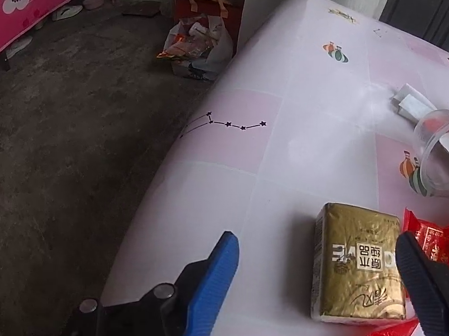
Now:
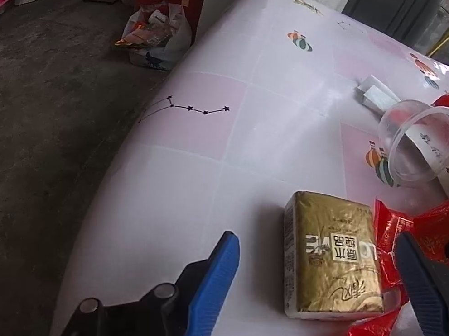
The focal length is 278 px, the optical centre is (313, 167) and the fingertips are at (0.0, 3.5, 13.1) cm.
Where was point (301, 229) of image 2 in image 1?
[329, 239]
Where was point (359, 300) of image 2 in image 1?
[380, 307]
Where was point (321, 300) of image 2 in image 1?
[342, 306]
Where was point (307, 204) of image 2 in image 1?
[336, 215]
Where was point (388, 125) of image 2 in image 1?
[422, 134]
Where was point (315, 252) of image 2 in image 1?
[341, 260]
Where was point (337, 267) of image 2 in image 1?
[360, 275]
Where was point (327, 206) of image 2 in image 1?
[355, 217]
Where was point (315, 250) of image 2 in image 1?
[340, 258]
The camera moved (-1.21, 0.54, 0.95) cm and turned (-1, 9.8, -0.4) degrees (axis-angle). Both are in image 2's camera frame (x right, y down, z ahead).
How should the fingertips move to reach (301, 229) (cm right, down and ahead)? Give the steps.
In image 1: (329, 239)
Lens distortion: small
Corrected for the turn = (329, 239) rotated by (1, -9.8, 0.4) degrees = (281, 234)
Disparity in x = 281 - 301 = -20 px
Pixels from centre = 281 - 313 = -32 px
Depth = (focal length · move right - pixels from centre · move ahead) / disparity = (278 · (-1.21) - (-32) · 0.95) / (-20) = (-336.38 - (-30.4)) / (-20) = -305.98 / (-20) = 15.3 cm
Right of the camera = (x - centre x) · depth / focal length = (301 - 313) · 15.3 / 278 = -0.7 cm
Down from the camera = (y - centre y) · depth / focal length = (229 - 167) · 15.3 / 278 = 3.4 cm
From the fingertips = (right, down, depth) - fingertips = (-0.7, 3.4, 15.3) - (0.0, 3.5, 13.1) = (-0.7, -0.1, 2.2) cm
Between the fingers? no
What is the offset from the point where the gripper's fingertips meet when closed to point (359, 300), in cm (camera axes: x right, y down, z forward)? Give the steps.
In image 1: (380, 307)
Lens distortion: too large to triangulate
Depth by eye ≈ 13.4 cm
Right of the camera ≈ 2.5 cm
Down from the camera ≈ 7.1 cm
From the fingertips = (right, down, depth) - fingertips = (2.5, 7.1, 13.4) - (0.0, 3.5, 13.1) = (2.5, 3.6, 0.3) cm
Between the fingers? no
